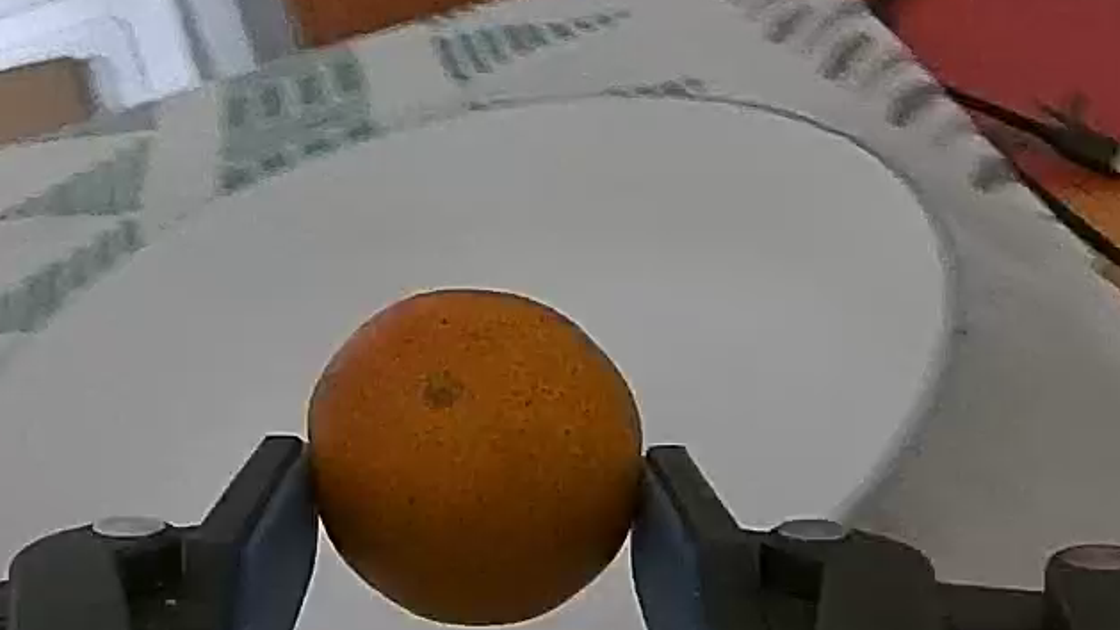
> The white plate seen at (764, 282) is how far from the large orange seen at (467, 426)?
About 16.6 centimeters
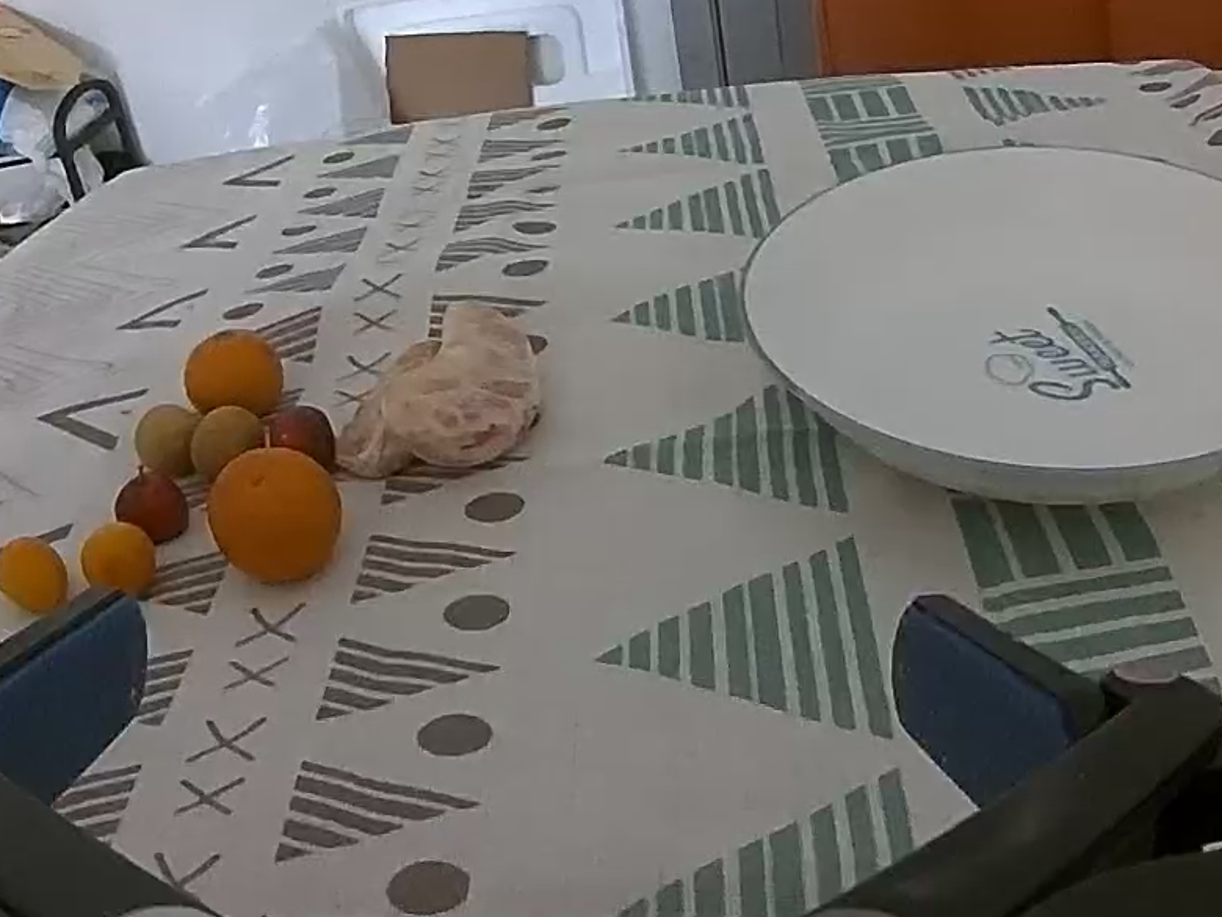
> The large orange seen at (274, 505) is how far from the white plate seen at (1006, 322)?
About 25.8 centimeters
